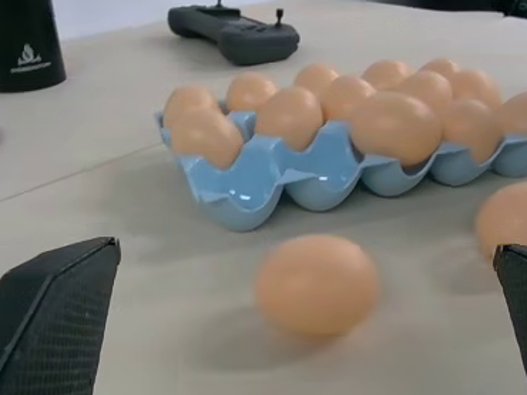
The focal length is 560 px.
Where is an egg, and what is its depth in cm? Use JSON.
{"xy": [390, 123], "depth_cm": 30.3}
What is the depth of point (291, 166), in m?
0.32
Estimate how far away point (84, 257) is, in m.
0.09
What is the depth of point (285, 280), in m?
0.21
